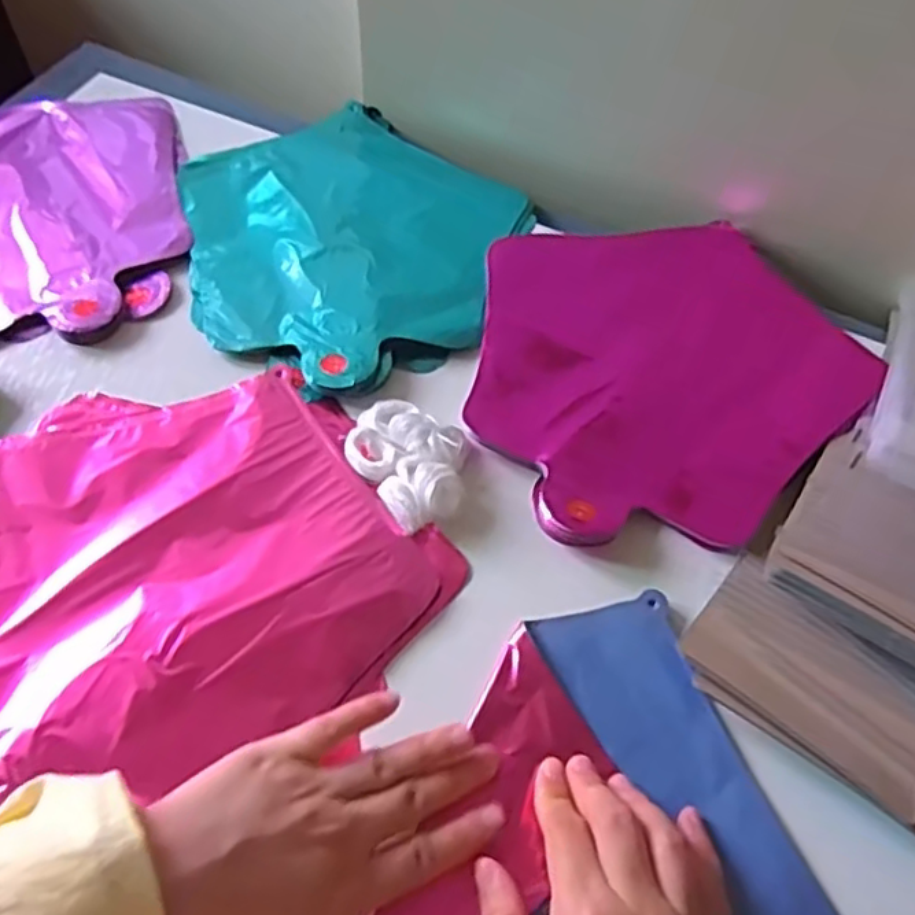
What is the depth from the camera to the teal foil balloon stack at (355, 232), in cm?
54.8
